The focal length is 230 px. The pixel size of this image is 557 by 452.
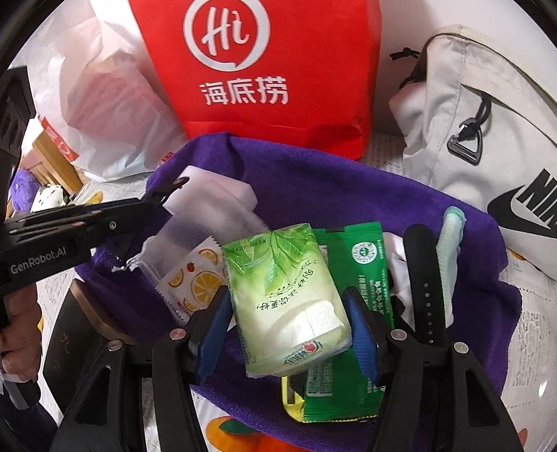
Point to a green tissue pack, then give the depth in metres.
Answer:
[283, 295], 0.104 metres

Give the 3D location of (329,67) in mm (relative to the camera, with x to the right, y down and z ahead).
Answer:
(37, -120, 136)

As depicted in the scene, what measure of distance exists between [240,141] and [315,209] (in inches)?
4.20

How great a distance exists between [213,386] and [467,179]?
0.246 meters

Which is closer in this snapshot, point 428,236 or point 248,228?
point 428,236

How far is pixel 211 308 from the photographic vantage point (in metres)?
0.095

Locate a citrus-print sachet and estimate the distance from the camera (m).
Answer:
(192, 280), 0.159 m

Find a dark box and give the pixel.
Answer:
(74, 334)

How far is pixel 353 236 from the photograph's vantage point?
0.142 meters

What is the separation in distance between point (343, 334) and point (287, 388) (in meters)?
0.065

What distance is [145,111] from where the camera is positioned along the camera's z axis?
0.230 metres

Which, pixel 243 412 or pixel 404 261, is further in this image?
pixel 404 261

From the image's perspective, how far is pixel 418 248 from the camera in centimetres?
11.7

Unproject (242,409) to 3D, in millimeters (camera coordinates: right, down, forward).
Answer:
(-22, 105, 97)

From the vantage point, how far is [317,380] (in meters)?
0.098

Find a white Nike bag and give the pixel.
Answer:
(502, 159)

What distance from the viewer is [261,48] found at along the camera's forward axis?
0.137 m

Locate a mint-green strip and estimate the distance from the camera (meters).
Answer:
(454, 233), 0.111 meters

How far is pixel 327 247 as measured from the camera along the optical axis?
142 mm

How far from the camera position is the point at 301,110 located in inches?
7.01

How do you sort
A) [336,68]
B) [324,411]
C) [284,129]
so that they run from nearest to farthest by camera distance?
[324,411] → [336,68] → [284,129]

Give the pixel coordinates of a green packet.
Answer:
(368, 262)

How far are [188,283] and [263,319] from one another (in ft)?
0.282
